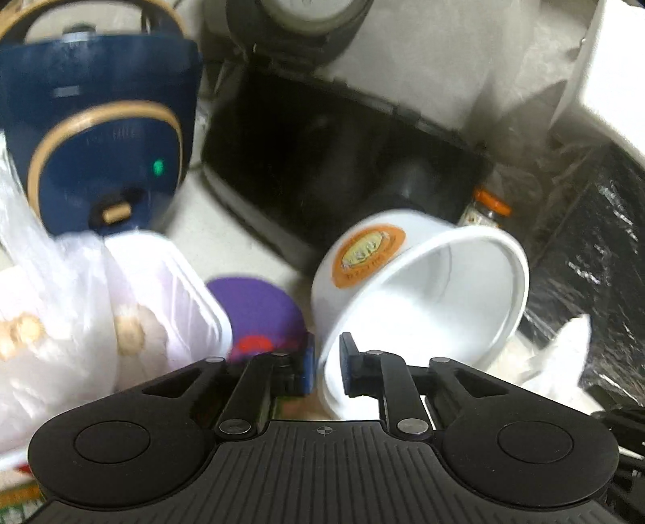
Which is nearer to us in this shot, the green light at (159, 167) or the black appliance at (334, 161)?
green light

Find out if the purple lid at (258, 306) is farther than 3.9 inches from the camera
Yes.

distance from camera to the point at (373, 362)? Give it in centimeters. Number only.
10.3

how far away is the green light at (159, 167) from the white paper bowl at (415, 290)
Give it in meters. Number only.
0.192

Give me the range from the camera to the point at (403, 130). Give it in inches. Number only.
7.3

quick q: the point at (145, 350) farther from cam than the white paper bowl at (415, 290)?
No.

